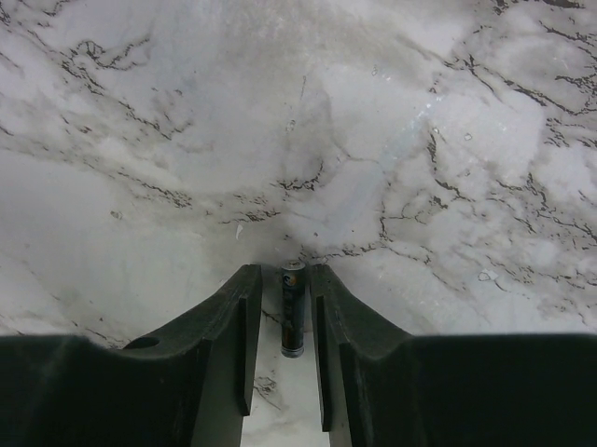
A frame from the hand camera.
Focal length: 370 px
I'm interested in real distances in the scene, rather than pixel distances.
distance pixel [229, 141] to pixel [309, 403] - 12.6 cm
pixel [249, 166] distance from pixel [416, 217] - 6.7 cm
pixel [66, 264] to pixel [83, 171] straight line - 4.4 cm
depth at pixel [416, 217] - 14.2 cm
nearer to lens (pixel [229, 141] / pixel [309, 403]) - pixel [229, 141]
